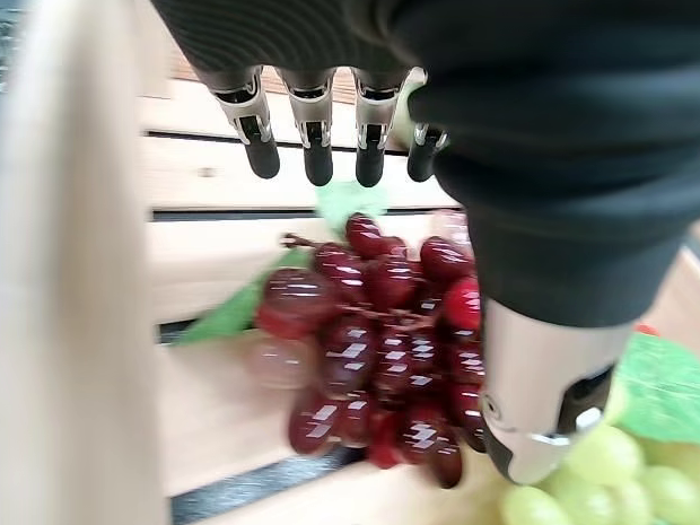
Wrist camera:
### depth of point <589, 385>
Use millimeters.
81 mm, roughly.

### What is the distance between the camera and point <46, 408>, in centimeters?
It's roughly 11.6 cm from the lens.

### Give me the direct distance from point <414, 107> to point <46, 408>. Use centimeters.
They're about 14.4 cm apart.

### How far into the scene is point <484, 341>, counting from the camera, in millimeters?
90 mm or so.

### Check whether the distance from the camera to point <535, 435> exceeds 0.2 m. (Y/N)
N.

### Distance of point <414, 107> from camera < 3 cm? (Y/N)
N.

